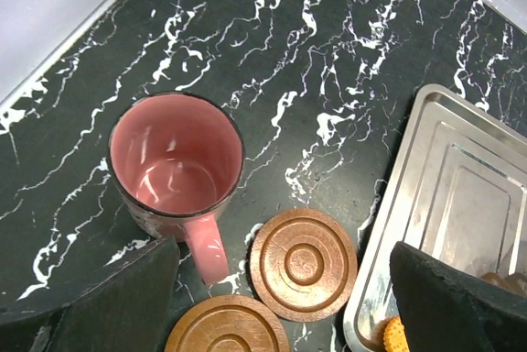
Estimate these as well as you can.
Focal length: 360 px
<question>What's nearer the fingertips, the rectangular steel tray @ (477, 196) or the maroon cup?</question>
<answer>maroon cup</answer>
